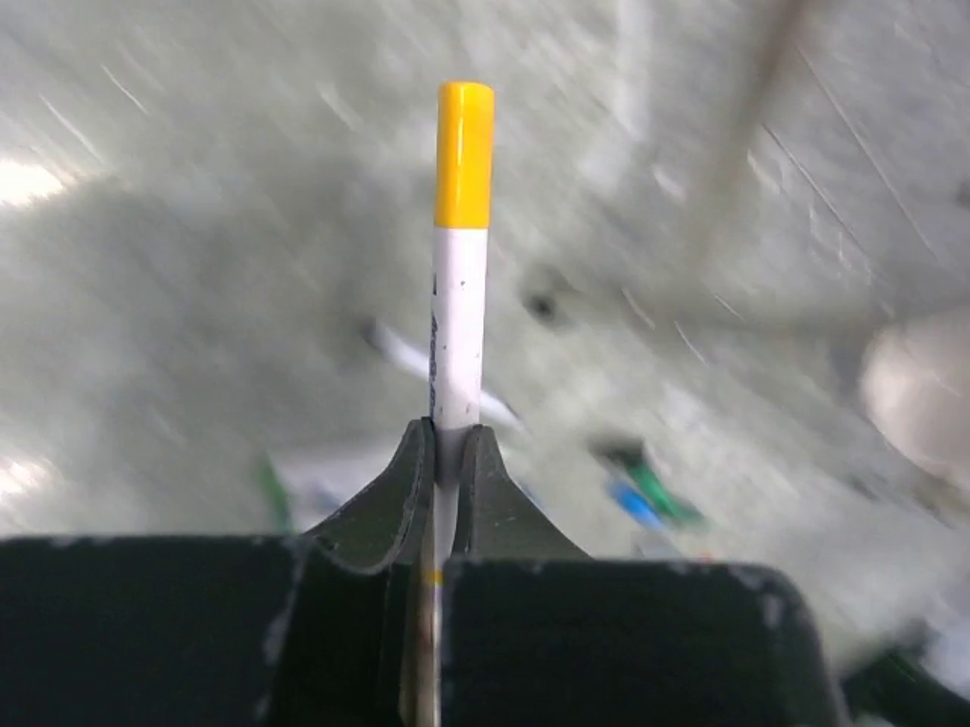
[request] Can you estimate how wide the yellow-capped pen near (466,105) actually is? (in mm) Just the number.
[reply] 11
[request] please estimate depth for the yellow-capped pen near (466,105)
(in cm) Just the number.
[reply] 11.9
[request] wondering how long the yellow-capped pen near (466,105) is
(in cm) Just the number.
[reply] 2.8
